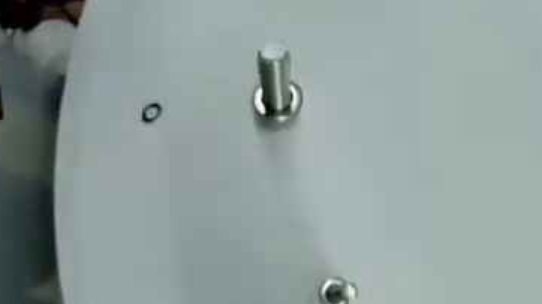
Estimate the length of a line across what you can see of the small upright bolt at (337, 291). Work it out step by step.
Physical size ~ 2.4 cm
Edge pixels: (321, 300), (354, 283)
Apparent size = sqrt((354 - 321)**2 + (300 - 283)**2) = 37 px
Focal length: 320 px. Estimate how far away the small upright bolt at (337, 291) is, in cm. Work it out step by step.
Distance from the camera = focal length * physical size / apparent size = 320 * 2.4 / 37 = 20.8 cm
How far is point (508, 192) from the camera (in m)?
0.218
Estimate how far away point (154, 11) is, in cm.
28.2
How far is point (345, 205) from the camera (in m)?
0.214
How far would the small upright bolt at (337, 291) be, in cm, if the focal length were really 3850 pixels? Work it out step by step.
Distance from the camera = focal length * physical size / apparent size = 3850 * 2.4 / 37 = 249.7 cm
